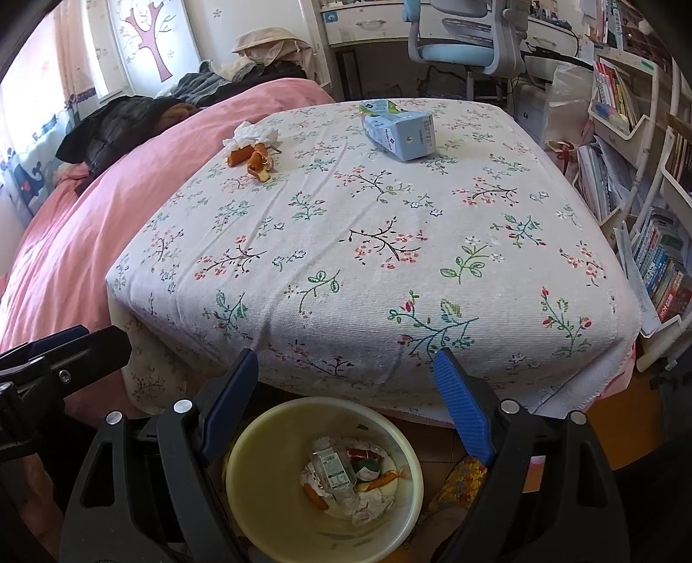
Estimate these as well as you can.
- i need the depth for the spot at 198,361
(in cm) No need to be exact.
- about 30 cm
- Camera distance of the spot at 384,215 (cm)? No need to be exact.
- about 19 cm
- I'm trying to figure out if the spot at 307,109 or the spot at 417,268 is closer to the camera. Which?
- the spot at 417,268
